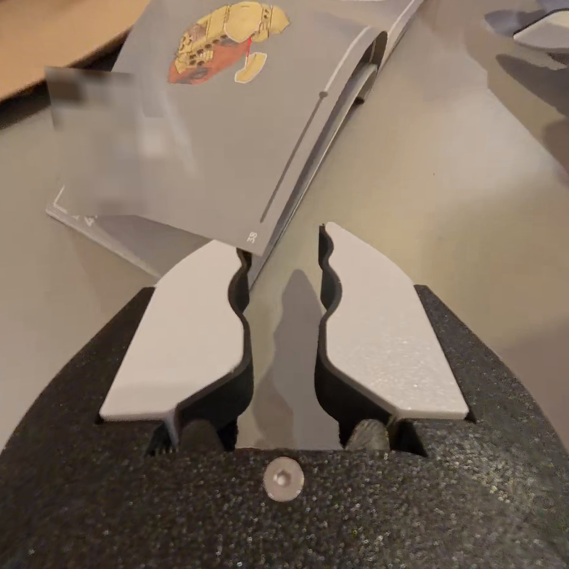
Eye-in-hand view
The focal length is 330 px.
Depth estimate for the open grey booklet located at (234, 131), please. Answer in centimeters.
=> The depth is 15.0cm.
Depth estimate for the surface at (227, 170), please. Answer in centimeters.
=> The depth is 15.3cm.
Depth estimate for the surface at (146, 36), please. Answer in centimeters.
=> The depth is 16.7cm.
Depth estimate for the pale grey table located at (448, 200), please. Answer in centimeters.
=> The depth is 18.8cm.
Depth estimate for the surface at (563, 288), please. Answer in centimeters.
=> The depth is 17.9cm.
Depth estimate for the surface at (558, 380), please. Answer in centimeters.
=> The depth is 17.0cm.
